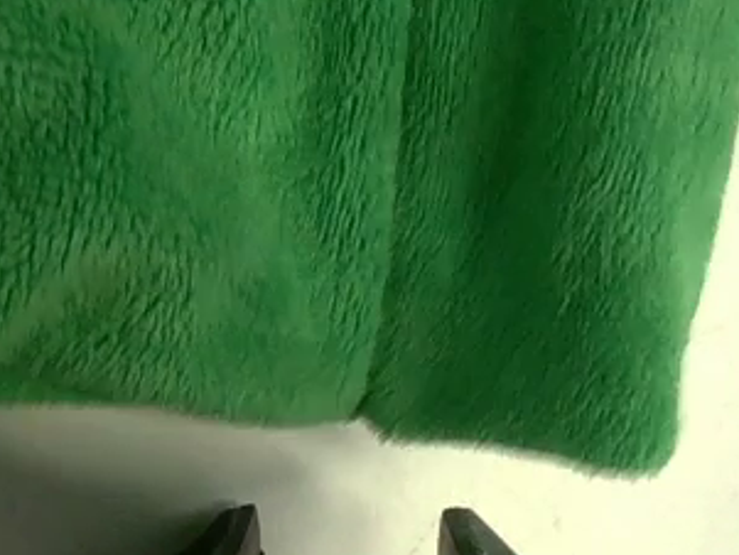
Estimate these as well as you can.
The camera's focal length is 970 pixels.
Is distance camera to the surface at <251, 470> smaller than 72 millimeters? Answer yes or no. No
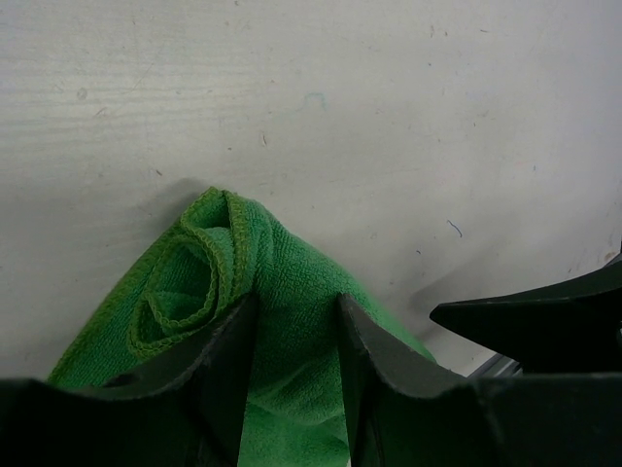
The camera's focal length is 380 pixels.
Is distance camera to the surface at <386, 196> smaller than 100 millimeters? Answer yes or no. No
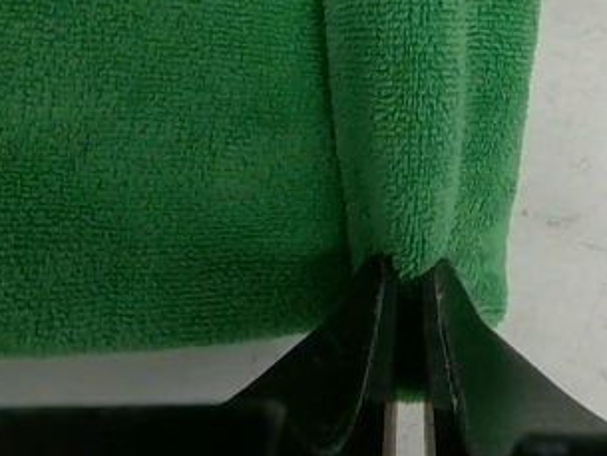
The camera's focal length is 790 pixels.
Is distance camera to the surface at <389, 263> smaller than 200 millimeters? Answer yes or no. Yes
